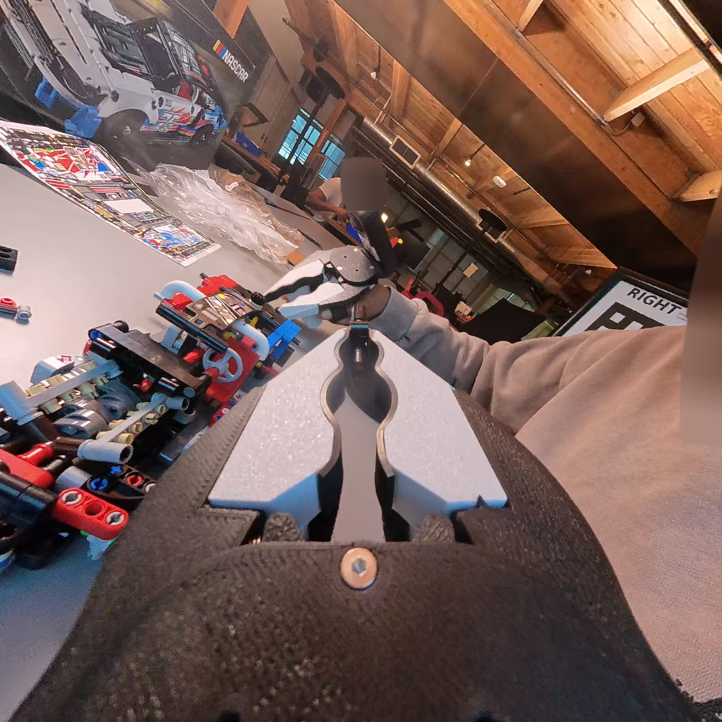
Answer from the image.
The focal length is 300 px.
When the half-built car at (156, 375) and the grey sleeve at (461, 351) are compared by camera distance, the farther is the grey sleeve.
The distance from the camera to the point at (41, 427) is 0.116 m.
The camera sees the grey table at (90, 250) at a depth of 0.270 m.
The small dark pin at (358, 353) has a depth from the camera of 0.135 m.
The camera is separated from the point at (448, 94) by 3.568 m.
